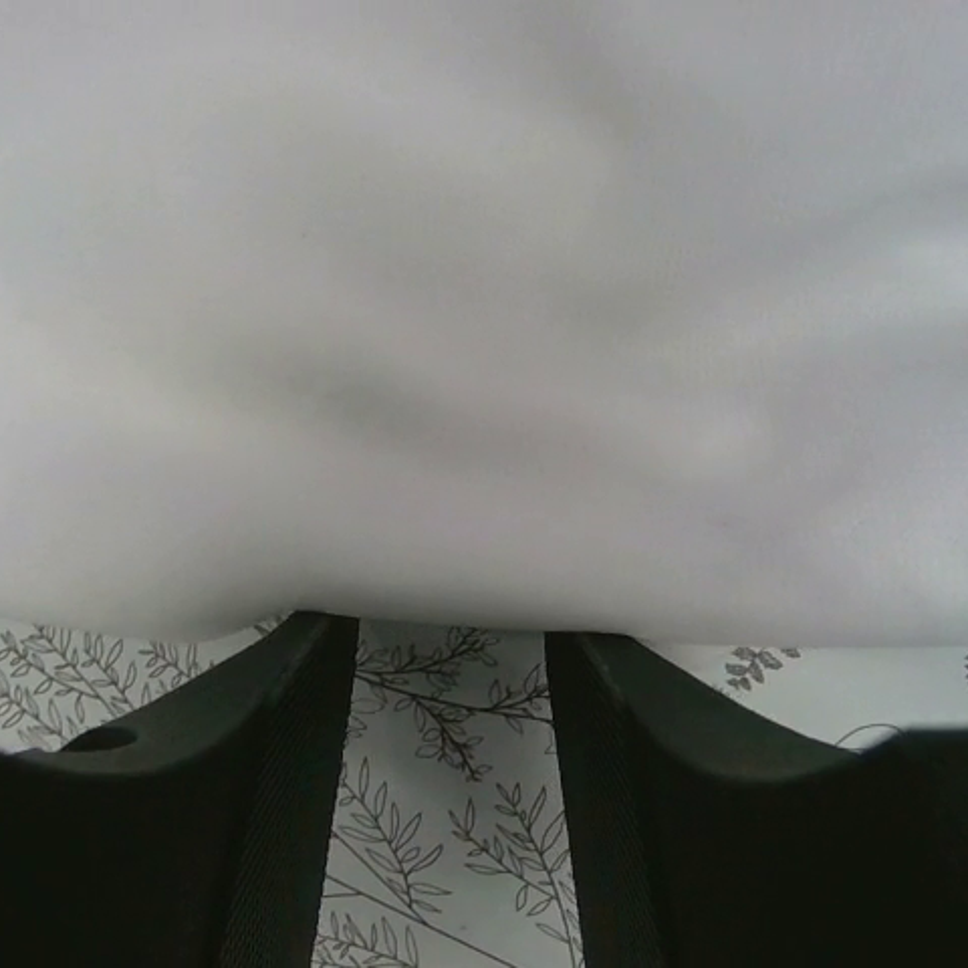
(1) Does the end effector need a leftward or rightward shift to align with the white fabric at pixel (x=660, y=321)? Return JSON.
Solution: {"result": "right"}
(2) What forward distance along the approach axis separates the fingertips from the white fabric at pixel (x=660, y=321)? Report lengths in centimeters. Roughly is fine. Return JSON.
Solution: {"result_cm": 3}
